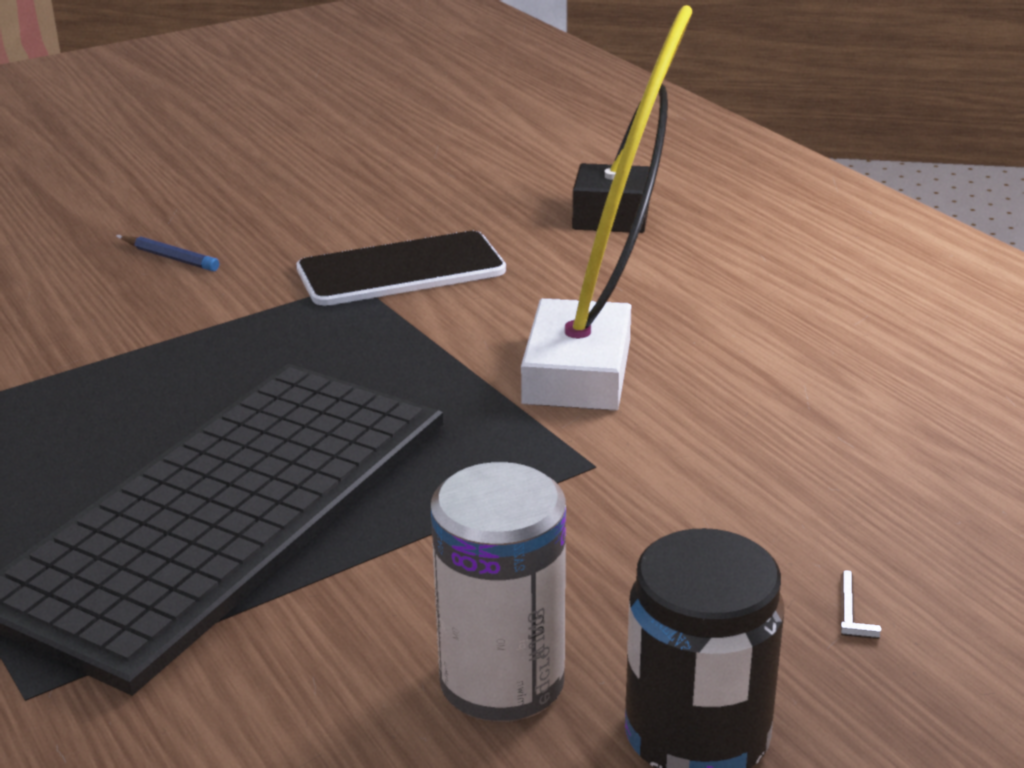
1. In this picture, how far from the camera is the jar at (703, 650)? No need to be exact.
Approximately 68 cm.
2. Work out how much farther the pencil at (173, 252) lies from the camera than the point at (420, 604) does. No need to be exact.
Approximately 37 cm.
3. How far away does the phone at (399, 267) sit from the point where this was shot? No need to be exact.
Approximately 119 cm.
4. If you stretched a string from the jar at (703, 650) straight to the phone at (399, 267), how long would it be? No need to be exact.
Approximately 58 cm.
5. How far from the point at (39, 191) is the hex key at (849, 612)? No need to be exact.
Approximately 86 cm.
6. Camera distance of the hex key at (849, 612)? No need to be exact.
Approximately 83 cm.
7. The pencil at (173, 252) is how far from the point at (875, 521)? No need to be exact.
Approximately 62 cm.
